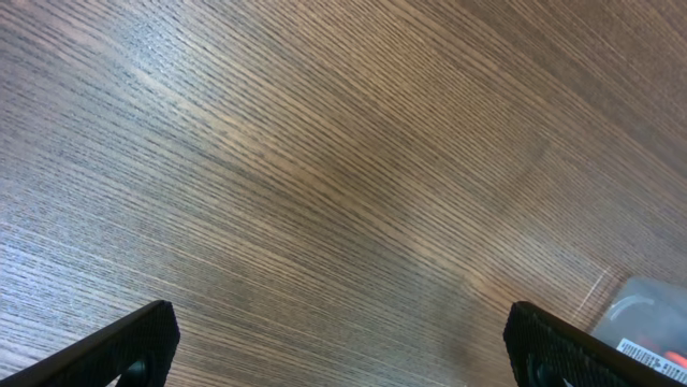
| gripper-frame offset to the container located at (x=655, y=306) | Right by 0.220 m, down by 0.107 m, forward by 0.115 m |
